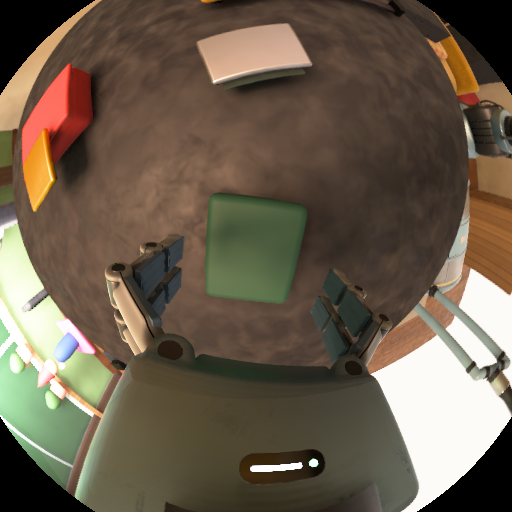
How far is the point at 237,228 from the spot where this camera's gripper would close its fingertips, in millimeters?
66

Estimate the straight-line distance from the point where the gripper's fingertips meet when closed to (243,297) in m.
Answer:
0.085

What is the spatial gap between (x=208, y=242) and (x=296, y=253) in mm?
100

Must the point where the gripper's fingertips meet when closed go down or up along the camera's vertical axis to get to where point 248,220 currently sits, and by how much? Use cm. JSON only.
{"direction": "up", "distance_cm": 5.6}

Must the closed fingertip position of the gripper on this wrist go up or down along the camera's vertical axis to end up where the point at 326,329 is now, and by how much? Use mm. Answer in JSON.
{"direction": "down", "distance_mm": 38}

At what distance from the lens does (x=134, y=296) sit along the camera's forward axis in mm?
60

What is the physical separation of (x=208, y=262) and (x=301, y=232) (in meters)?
0.111

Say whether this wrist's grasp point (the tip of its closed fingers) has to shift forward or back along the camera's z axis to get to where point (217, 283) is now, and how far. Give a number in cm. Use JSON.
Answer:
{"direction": "forward", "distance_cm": 6.8}

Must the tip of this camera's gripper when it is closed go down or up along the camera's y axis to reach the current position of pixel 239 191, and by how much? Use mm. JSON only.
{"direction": "up", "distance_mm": 94}

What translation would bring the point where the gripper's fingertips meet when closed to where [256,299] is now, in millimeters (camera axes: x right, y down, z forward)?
(3, 36, 78)

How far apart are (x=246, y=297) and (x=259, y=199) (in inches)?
4.69

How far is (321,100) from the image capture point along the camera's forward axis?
15.7 centimetres

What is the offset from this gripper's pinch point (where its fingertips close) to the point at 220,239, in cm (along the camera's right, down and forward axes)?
(-3.7, -3.6, 4.7)

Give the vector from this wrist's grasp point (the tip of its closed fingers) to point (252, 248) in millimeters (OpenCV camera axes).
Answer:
(-2, -27, 51)

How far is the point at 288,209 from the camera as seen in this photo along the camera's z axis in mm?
184

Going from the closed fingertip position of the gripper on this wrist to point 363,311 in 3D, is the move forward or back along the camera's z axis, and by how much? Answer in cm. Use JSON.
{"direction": "back", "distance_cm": 5.5}

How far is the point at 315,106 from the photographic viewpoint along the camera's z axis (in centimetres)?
16.1

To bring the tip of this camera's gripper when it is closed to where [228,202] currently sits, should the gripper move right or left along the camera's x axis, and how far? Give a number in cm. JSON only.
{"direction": "left", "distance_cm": 2.6}

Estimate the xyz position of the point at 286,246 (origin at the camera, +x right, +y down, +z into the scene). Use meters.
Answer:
(0.034, -0.010, 0.199)

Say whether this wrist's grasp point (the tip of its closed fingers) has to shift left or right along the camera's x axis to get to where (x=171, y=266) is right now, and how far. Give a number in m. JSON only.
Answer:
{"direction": "left", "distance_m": 0.056}
